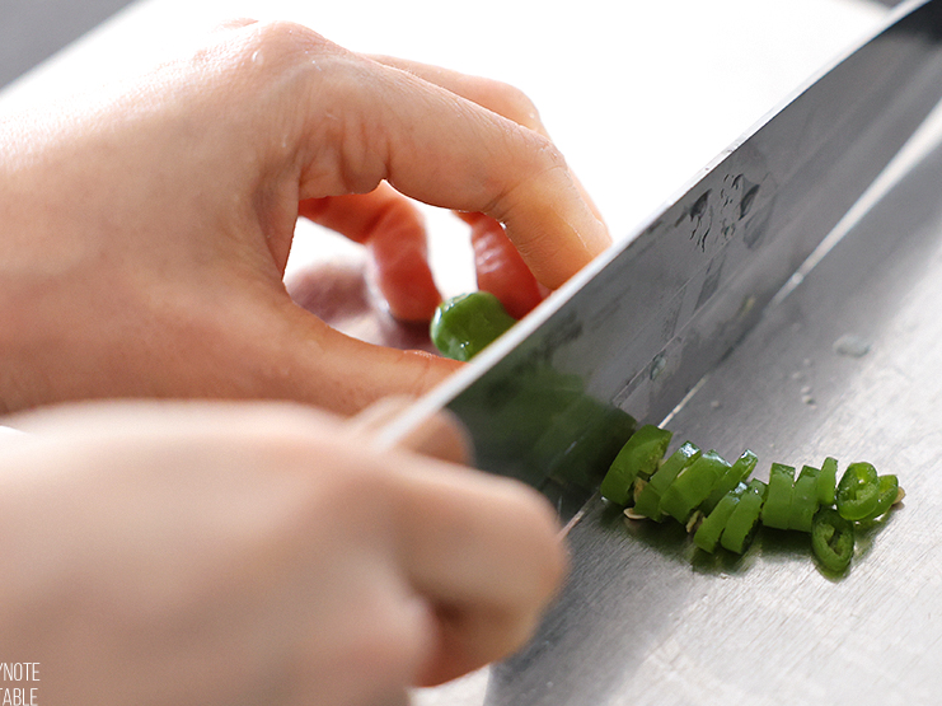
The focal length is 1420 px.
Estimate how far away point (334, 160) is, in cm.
24.2
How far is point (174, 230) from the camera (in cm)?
22.8
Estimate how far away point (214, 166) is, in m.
0.229
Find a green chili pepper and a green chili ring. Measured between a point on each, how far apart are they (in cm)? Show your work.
Green chili pepper: at (468, 325), depth: about 26.1 cm
Green chili ring: at (634, 463), depth: about 23.8 cm
Difference in the image plane: about 3.6 cm
Depth difference = 26.1 - 23.8 = 2.3 cm
Straight-line distance = sqrt(difference in the image plane^2 + depth difference^2) = sqrt(3.6^2 + 2.3^2) = 4.3 cm
